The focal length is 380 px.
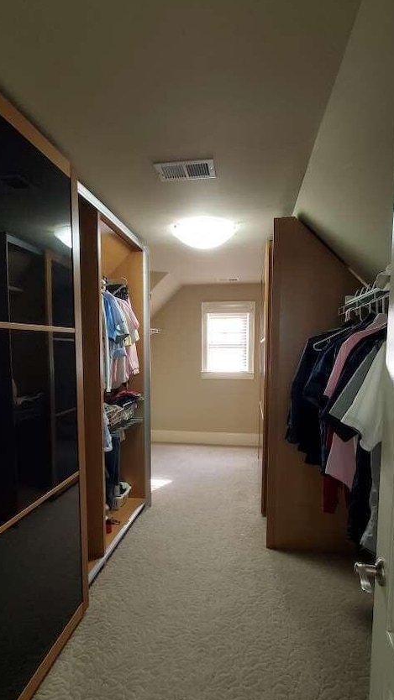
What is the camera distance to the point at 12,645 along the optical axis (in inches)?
50.9

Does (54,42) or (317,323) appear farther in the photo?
(317,323)

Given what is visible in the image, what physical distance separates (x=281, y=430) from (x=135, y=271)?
5.65 ft

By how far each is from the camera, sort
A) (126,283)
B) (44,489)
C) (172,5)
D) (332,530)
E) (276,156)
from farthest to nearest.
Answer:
(126,283), (332,530), (276,156), (44,489), (172,5)

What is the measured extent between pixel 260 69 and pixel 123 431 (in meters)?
2.47

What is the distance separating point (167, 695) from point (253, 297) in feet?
14.8

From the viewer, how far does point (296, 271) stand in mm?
2511

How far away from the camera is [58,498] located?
1.66 metres

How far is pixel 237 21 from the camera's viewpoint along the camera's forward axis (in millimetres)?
1153

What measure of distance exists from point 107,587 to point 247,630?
2.78 ft

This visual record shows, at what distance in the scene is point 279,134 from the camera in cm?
171

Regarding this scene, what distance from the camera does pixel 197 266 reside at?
14.5 feet

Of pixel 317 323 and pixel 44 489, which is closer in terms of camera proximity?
pixel 44 489

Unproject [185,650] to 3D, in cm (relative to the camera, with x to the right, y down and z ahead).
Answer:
(-6, 141, 165)

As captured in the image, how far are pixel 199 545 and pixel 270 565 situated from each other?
1.74 feet

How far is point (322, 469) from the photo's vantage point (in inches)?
72.9

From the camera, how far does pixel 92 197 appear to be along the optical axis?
7.19ft

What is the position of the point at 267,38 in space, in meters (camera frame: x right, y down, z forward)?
(0.21, -0.92, 1.21)

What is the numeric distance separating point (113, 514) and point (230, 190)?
2465 mm

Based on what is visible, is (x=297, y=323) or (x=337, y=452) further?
(x=297, y=323)

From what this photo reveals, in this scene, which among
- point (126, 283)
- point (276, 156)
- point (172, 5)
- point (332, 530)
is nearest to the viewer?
point (172, 5)

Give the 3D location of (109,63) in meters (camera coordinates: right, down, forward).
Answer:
(-0.28, -0.92, 1.30)

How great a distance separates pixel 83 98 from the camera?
4.83ft
